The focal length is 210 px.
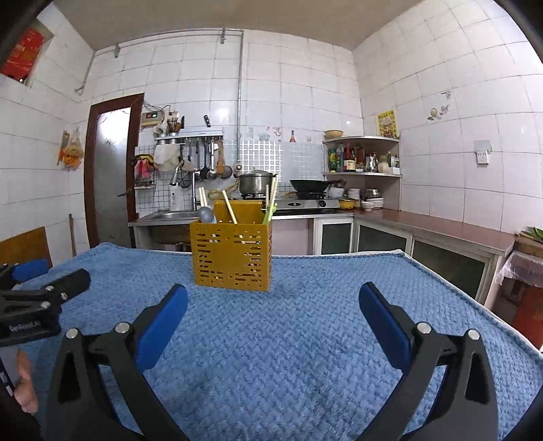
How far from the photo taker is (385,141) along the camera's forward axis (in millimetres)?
1599

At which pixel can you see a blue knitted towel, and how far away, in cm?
(305, 339), 24.6 cm

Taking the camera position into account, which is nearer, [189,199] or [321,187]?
[321,187]

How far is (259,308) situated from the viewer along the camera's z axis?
0.324 meters

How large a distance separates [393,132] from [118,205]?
2.658 meters

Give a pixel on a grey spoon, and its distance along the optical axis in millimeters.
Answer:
(206, 213), 424 millimeters

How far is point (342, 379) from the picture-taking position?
17.1 centimetres

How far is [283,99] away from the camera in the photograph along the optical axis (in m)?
1.755

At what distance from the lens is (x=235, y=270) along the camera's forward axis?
0.383 metres

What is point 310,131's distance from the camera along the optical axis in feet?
6.135

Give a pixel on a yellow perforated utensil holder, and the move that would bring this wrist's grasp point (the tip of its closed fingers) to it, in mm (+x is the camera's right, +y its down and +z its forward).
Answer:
(232,255), offset (-73, 24, 250)

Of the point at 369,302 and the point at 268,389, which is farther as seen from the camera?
the point at 268,389

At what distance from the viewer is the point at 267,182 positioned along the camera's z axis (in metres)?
1.438

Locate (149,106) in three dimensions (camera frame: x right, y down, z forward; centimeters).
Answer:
(-111.9, -106.2, 145.0)

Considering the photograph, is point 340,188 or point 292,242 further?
point 340,188

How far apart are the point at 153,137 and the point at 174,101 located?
38.3cm

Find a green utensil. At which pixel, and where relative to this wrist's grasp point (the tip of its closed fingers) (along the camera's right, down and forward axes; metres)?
(269,211), offset (-0.006, -0.058, 0.283)

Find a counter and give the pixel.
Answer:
(441, 227)

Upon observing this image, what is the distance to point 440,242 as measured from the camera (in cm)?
73.4

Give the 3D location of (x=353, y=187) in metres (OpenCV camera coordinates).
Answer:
(0.845, -0.365, 2.036)

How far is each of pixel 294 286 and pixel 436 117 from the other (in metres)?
1.689

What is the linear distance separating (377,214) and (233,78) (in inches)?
67.77
